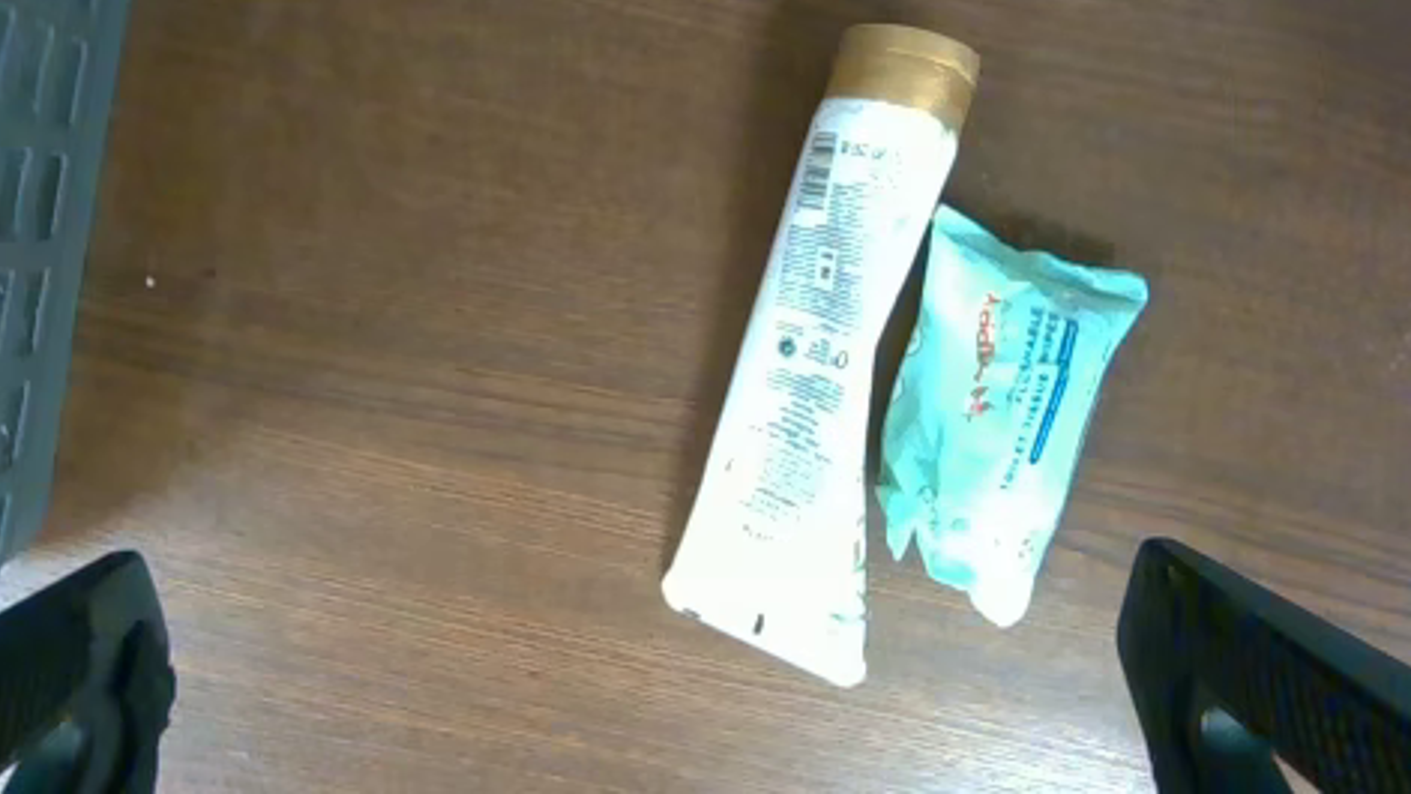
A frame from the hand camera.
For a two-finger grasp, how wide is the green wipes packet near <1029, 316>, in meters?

0.064 m

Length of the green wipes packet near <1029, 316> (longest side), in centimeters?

11.6 cm

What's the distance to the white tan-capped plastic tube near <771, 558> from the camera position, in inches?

12.8 in

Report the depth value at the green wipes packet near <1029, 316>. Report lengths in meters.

0.320 m

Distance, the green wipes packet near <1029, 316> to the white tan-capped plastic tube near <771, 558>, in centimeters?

11.7 cm

